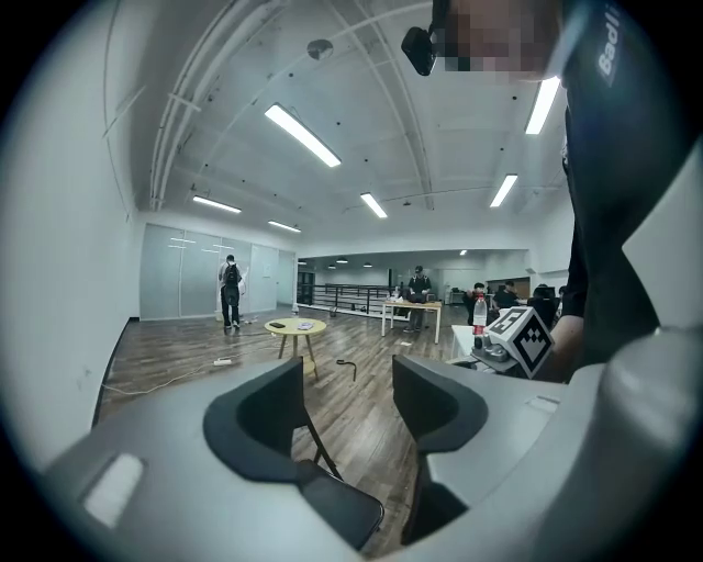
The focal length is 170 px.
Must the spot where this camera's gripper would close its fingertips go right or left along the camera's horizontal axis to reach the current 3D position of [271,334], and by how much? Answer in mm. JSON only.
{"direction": "left", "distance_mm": 1620}

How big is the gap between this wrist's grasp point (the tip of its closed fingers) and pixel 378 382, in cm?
197.4

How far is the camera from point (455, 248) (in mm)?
3971

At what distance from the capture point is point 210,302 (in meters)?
3.781

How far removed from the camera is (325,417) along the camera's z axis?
1127mm

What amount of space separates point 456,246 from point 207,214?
6.832 metres

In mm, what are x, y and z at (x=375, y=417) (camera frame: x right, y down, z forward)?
(214, 1183, 1135)

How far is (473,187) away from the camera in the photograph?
9.753ft

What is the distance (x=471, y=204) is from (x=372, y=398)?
16.467ft

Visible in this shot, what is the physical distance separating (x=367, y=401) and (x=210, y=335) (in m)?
3.099

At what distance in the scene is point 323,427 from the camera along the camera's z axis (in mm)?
1011

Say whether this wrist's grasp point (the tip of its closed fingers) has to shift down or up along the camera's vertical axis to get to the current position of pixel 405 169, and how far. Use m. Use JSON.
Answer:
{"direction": "up", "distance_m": 2.306}

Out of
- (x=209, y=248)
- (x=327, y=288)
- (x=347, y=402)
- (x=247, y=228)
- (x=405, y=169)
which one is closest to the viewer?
(x=347, y=402)

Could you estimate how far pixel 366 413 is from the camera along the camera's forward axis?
46.82 inches

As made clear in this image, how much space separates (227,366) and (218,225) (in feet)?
13.307

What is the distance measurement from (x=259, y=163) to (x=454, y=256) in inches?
228.64

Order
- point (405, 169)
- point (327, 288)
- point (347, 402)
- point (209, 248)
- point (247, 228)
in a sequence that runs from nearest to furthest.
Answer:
1. point (347, 402)
2. point (405, 169)
3. point (209, 248)
4. point (247, 228)
5. point (327, 288)

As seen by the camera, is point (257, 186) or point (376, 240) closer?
point (257, 186)

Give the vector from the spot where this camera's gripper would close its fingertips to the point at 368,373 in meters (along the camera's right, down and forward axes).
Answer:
(0.229, 1.162, 1.782)

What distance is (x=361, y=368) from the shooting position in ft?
6.664

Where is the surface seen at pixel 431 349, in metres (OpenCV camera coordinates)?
(1.414, 1.265, 2.570)

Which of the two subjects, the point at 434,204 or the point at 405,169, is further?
the point at 434,204

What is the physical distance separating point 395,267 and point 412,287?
152.5cm

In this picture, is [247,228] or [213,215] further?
[247,228]

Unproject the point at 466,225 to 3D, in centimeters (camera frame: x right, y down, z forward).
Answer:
(313.4, -138.1, 381.4)

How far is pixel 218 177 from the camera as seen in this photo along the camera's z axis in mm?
3022

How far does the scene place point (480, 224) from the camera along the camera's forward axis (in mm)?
3625
